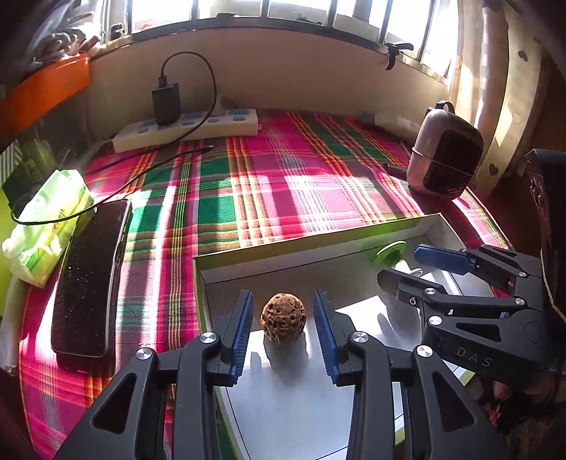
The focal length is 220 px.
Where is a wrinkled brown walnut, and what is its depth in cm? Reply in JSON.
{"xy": [283, 317], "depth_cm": 12.0}
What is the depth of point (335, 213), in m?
0.221
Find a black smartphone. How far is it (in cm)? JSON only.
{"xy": [103, 234], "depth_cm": 15.6}
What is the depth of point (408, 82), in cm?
39.2
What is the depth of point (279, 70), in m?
0.351
